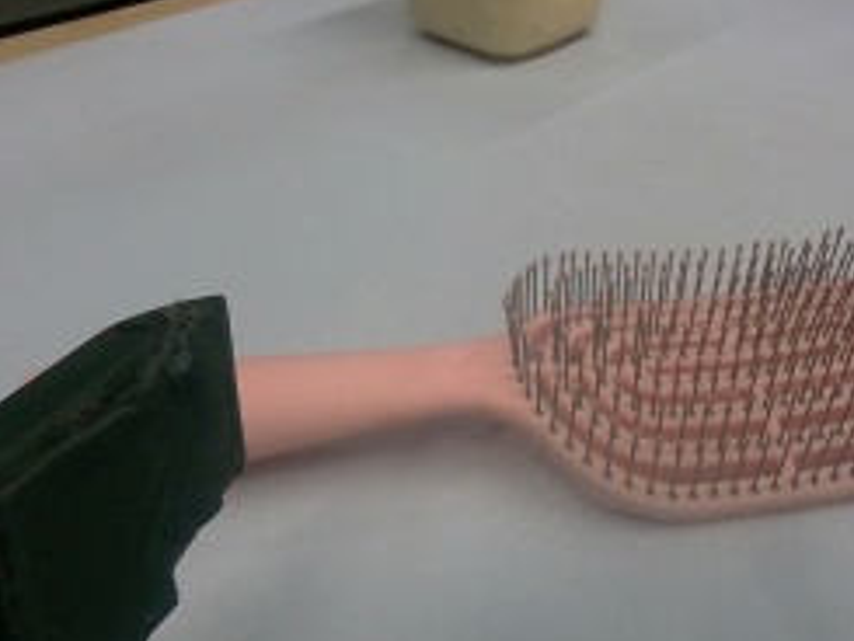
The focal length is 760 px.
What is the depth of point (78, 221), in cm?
26.5
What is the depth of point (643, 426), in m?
0.17
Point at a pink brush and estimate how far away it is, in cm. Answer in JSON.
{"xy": [747, 377], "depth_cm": 18.9}
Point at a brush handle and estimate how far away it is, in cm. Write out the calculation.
Location: (315, 398)
Edge pixels: (373, 352), (384, 428)
Span in pixels = √((384 − 373)² + (428 − 352)²) = 77 px
Real span ≈ 1.8 cm
Distance from the camera = focal length × real span ÷ span in pixels = 760 × 1.8 ÷ 77 = 17.8 cm
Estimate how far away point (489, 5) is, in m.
0.35
